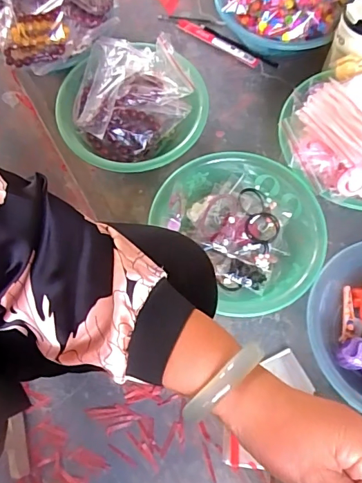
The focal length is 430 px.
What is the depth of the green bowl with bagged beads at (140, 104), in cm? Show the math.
Edge pixels: (55, 104), (208, 104)
Physical size ~ 25.0 cm
Size in pixels = 208 - 55 = 153 px
Depth = focal length * physical size / size in pixels = 430 * 25.0 / 153 = 70.3 cm
